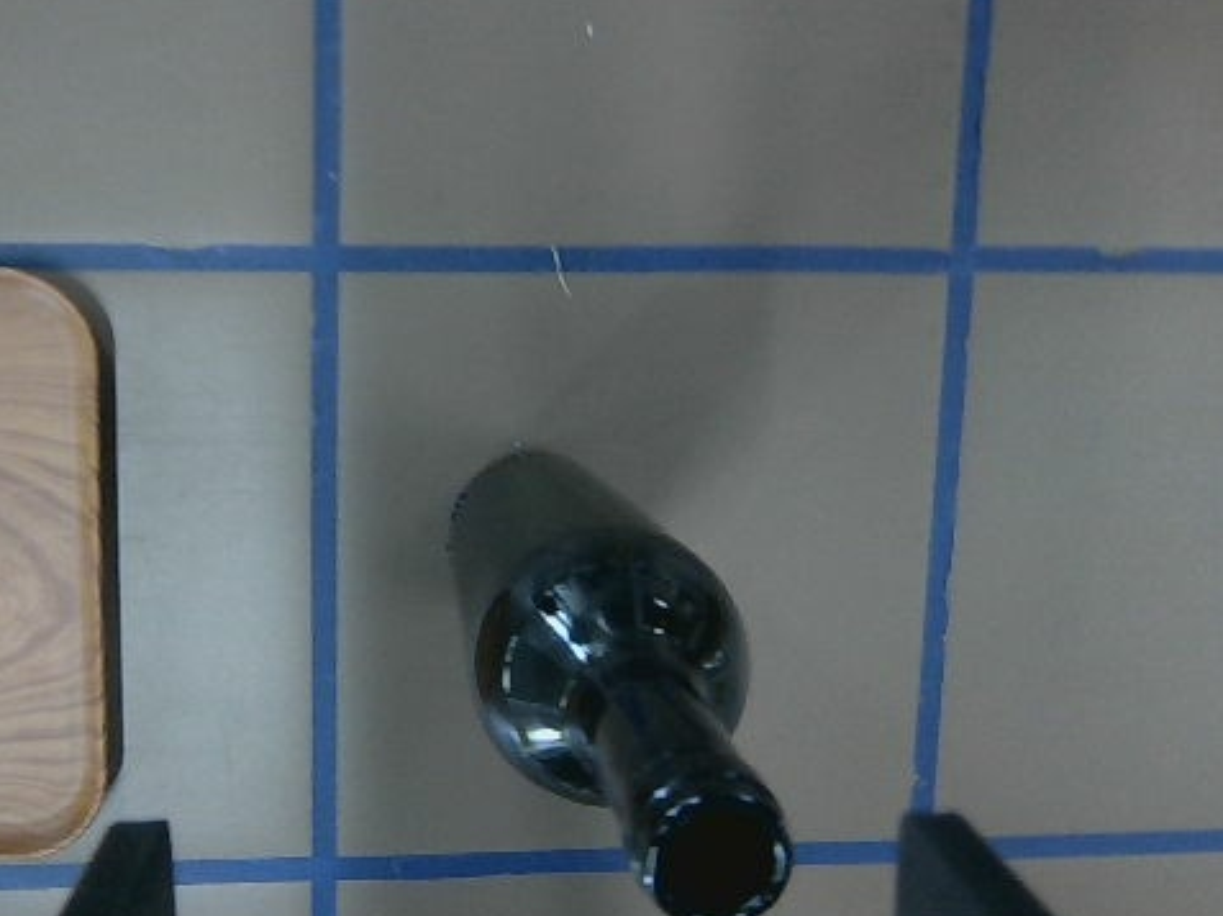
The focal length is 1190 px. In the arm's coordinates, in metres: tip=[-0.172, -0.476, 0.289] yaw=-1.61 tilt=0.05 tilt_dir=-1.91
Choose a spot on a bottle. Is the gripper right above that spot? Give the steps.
Bottle: pixel (608, 640)
Spot straight below the gripper: (428, 477)
Error right in the picture ≈ 0.036 m
Error up in the picture ≈ -0.011 m
Picture right, in the arm's axes = (cos(yaw), sin(yaw)) = (cos(-1.61), sin(-1.61)) = (-0.039, -0.999)
Picture up, in the arm's axes = (-sin(yaw), cos(yaw)) = (0.999, -0.039)
Move = error right × picture right + error up × picture up = 0.036 × (-0.039, -0.999) + (-0.011) × (0.999, -0.039) = (-0.012, -0.036) m
Goal = tip + move = (-0.172, -0.476) + (-0.012, -0.036) = (-0.184, -0.512) m
Distance to move = √((-0.012)² + (-0.036)²) = 0.038 m
Lined up (within 0.02 m)? 0.038 ≥ 0.02, so no
